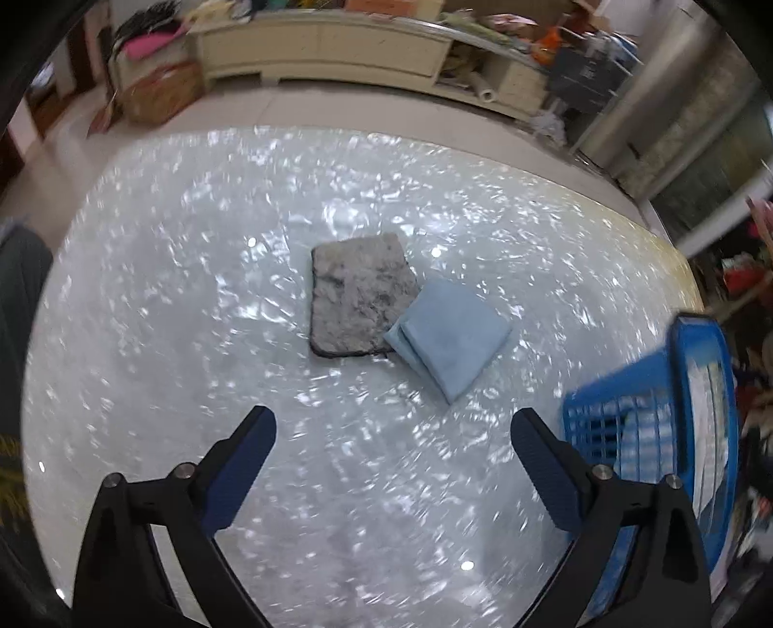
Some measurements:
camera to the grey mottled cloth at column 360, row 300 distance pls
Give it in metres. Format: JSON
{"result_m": 0.203}
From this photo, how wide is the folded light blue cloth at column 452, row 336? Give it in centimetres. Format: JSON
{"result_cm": 7.3}
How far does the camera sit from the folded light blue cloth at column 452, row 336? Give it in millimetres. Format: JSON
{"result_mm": 210}
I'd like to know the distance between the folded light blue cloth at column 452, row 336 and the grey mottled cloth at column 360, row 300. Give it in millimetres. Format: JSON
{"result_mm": 70}
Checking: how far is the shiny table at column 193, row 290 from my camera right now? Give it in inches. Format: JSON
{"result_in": 7.3}
